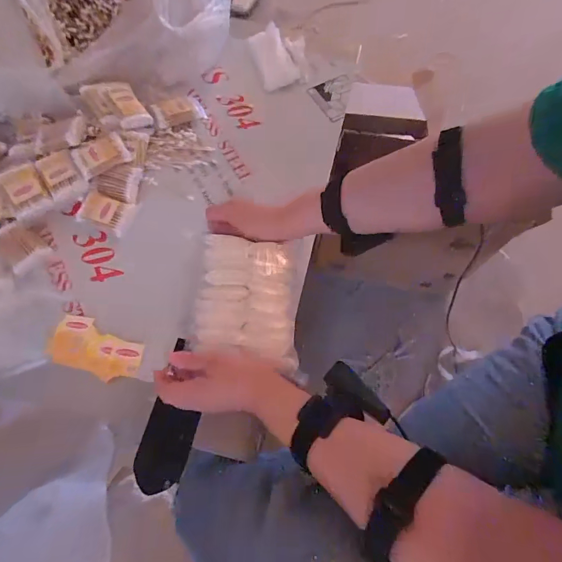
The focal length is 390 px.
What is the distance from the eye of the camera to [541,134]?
0.293 m

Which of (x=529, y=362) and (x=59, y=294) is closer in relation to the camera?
(x=529, y=362)

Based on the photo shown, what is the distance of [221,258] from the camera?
0.496m

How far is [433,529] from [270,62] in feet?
2.502

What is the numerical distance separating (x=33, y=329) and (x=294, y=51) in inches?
25.42

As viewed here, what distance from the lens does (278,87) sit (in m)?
0.740

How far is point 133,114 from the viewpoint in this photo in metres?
0.611

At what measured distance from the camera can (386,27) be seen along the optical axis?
1.463 metres

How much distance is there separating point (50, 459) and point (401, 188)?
2.850 ft

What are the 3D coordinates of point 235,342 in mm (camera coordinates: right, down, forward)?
(-52, 70, 448)

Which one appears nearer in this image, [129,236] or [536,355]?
[536,355]

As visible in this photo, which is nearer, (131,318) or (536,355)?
(536,355)

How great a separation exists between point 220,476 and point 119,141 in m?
0.493

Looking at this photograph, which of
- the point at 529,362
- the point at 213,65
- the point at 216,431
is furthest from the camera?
the point at 213,65

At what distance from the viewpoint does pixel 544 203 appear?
0.353 m

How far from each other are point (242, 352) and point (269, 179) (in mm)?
319

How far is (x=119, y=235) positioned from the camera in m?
0.581

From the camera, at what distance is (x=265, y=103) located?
71.5 cm

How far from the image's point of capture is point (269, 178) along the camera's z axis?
2.115 ft

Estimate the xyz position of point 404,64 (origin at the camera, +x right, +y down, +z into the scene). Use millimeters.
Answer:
(437, -764, 1388)

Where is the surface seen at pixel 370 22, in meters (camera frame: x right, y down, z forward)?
(0.344, -0.993, 1.508)

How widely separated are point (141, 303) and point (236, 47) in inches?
20.50

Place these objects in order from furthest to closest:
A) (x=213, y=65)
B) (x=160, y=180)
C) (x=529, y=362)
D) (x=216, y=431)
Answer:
(x=213, y=65) > (x=160, y=180) > (x=216, y=431) > (x=529, y=362)
